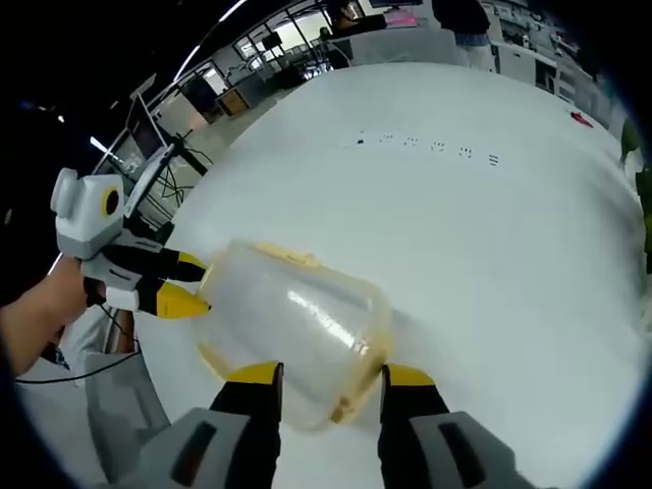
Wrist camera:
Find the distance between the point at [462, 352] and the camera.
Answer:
~141 millimetres
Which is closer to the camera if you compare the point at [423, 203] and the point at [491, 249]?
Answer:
the point at [491, 249]
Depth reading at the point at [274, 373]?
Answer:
~91 millimetres
